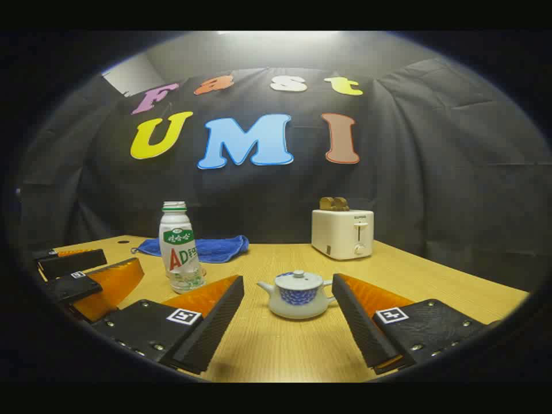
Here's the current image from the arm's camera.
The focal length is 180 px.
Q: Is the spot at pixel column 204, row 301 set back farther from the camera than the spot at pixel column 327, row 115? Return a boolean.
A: False
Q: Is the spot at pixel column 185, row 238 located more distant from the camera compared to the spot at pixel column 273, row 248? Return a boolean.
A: False
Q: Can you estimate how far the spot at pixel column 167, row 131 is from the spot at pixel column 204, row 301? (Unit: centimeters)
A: 79.7
